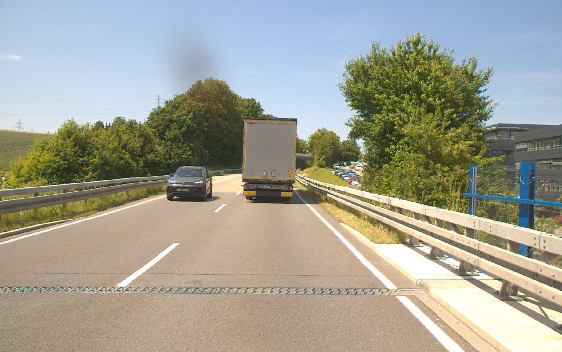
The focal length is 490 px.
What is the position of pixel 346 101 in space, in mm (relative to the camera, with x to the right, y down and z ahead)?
(4332, -4745, 32722)

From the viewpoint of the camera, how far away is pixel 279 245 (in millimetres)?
10165

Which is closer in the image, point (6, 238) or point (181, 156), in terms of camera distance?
point (6, 238)

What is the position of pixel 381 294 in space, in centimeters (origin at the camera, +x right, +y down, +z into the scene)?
(124, 140, 611)

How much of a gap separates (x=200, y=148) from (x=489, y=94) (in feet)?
187

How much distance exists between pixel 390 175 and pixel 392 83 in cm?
540

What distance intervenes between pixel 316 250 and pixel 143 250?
3.31 m

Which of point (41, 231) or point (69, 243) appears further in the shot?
point (41, 231)

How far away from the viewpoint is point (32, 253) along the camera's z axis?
29.4 ft

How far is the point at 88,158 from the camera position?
48748 mm

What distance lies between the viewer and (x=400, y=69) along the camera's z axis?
86.9 ft

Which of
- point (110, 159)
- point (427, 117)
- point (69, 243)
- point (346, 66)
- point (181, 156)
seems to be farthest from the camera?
point (181, 156)

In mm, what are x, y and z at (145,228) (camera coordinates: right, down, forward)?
(-3457, 1288, 12634)

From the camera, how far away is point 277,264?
26.3 feet

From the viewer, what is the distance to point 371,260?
853 centimetres

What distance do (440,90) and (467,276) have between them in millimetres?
20761

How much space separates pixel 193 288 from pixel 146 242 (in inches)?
173

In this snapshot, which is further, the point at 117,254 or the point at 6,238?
the point at 6,238

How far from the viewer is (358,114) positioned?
33.5 metres

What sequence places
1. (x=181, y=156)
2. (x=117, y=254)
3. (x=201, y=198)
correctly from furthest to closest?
(x=181, y=156), (x=201, y=198), (x=117, y=254)

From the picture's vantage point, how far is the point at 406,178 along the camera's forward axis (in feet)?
73.5

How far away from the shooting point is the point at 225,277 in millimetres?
6985

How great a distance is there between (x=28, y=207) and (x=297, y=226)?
7.33 meters
